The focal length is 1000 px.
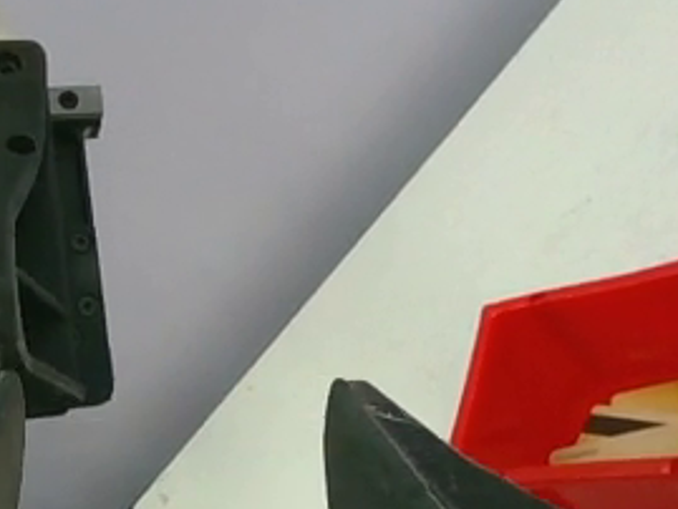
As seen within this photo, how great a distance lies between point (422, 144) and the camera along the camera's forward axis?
3.080ft

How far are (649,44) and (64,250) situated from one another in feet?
2.02

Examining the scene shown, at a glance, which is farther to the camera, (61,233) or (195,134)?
(195,134)

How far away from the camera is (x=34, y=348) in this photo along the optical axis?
24.4cm

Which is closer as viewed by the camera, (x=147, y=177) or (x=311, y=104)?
(x=147, y=177)

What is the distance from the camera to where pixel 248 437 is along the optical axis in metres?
0.78

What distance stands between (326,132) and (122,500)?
1.239 feet

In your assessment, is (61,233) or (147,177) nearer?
(61,233)

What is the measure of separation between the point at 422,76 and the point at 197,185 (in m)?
0.23

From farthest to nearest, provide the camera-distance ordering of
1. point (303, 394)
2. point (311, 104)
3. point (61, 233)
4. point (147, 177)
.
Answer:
point (311, 104)
point (147, 177)
point (303, 394)
point (61, 233)

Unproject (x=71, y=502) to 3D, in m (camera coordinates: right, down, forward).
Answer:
(-0.236, 0.221, 0.854)

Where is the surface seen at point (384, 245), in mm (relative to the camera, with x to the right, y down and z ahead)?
(35, -7, 828)

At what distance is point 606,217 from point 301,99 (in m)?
0.30

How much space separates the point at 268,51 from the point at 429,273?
0.787 ft

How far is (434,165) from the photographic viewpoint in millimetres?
856

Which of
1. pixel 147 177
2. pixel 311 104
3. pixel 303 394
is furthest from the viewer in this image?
pixel 311 104

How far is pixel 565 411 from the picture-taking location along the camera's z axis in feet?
1.88

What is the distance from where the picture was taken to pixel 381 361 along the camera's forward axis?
0.73 meters

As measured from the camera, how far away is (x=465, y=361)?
2.218ft

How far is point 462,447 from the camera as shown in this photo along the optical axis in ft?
1.71

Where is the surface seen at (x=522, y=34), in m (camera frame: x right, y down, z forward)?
(0.168, -0.206, 0.964)

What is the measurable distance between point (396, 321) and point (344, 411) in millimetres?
614

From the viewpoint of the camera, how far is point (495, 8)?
944 mm
